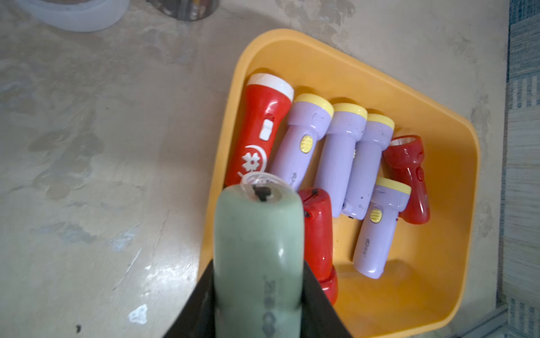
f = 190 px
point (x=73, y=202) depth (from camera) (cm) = 15.8
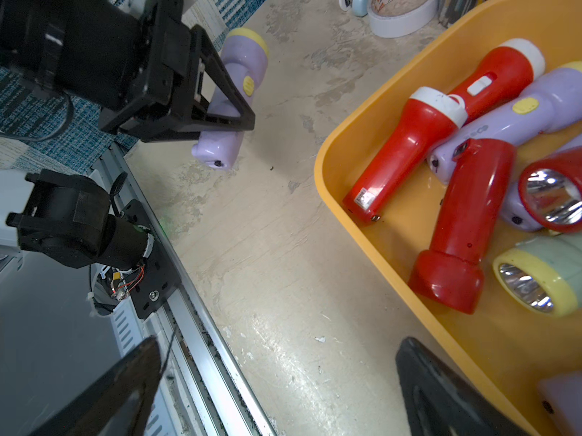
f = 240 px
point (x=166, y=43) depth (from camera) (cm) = 15.4
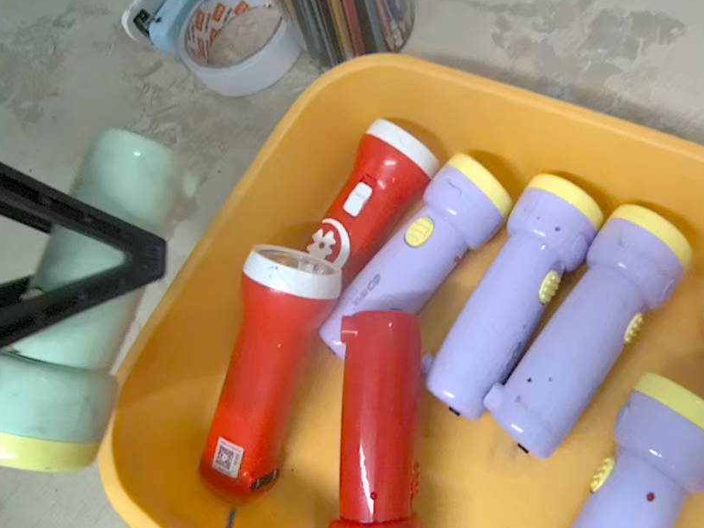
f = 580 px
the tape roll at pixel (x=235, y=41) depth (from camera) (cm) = 49.4
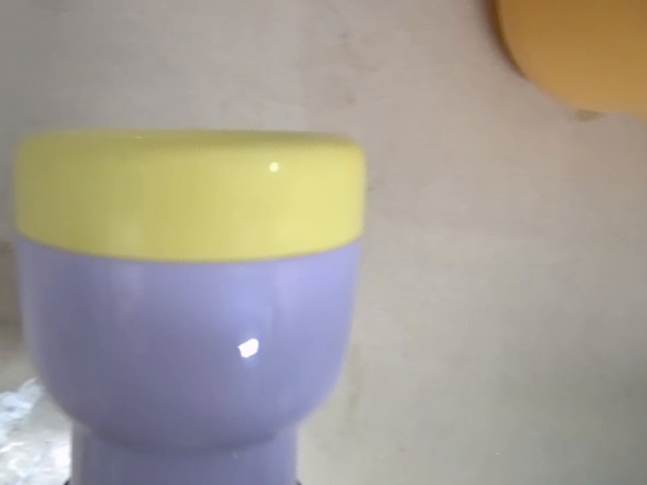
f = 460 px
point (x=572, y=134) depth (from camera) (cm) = 21.2
